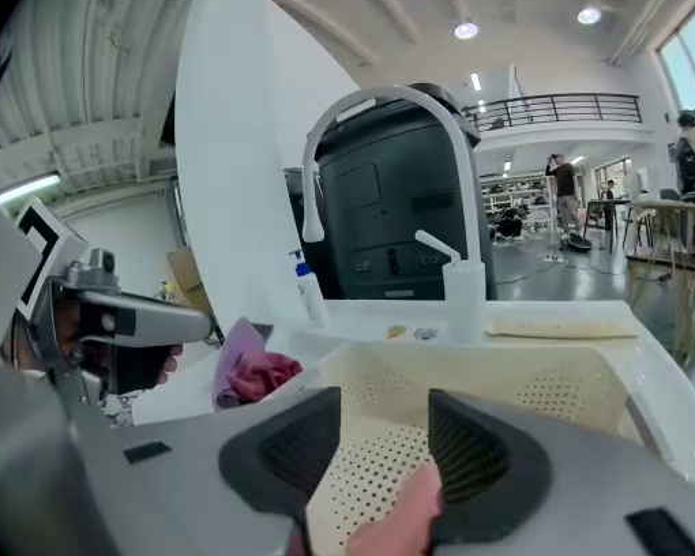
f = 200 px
> If I drew a straight line from the point at 292,267 to the point at 292,260, how long would it be? (in inches) Format: JSON
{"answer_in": 0.8}
> What's the 3D distance the point at 429,250 to the point at 404,310? (in inches) Format: JSON
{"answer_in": 10.0}
> Say the depth of the point at 292,260. (in inches) Format: JSON
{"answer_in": 23.0}
> Depth of the point at 404,310 from the viewer? (in inches) Format: JSON
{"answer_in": 15.0}
> Estimate the camera's range to the point at 429,250. (in inches) Format: JSON
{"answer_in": 21.7}
